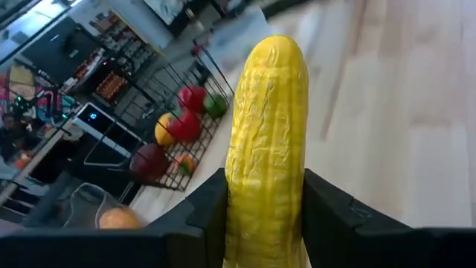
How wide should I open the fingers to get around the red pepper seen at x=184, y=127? My estimate is 2.5 inches.
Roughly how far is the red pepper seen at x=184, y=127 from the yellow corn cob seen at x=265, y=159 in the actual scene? Somewhere around 16.6 inches.
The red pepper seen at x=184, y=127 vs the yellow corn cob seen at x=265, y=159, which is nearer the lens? The yellow corn cob is closer to the camera.
